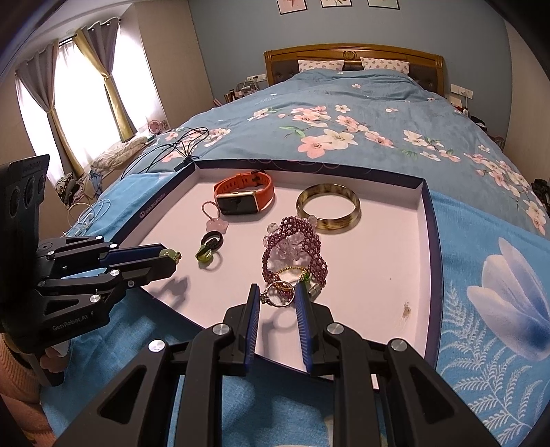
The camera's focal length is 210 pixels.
> How far back from the lens is the orange smartwatch at pixel (243, 194)? I need it in millimeters.
Approx. 199 millimeters
> ok so the shallow white tray at pixel (388, 275) and the point at (311, 171), which one is further away from the camera in this shot
The point at (311, 171)
> Range to the point at (379, 302)? I need it in millimeters.
Approx. 128 millimeters
